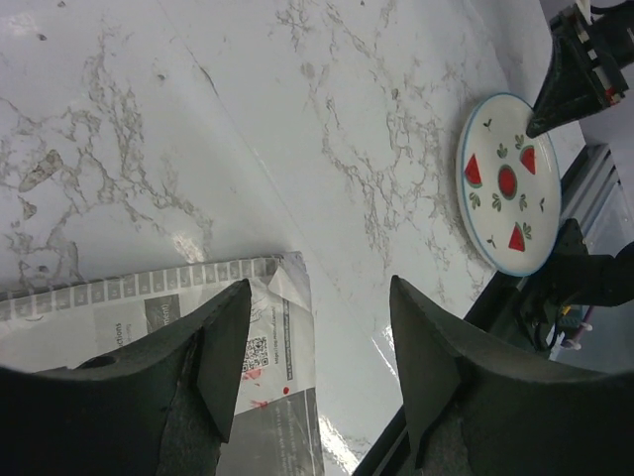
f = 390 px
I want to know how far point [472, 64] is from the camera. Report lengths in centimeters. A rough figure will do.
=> 43 cm from the camera.
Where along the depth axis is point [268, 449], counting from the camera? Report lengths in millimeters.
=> Depth: 255 mm.
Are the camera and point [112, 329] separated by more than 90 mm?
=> Yep
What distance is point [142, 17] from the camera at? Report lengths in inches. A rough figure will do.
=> 9 in from the camera.
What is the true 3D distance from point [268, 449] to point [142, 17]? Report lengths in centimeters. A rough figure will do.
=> They're about 28 cm apart.
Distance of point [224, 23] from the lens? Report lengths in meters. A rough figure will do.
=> Close to 0.26 m.
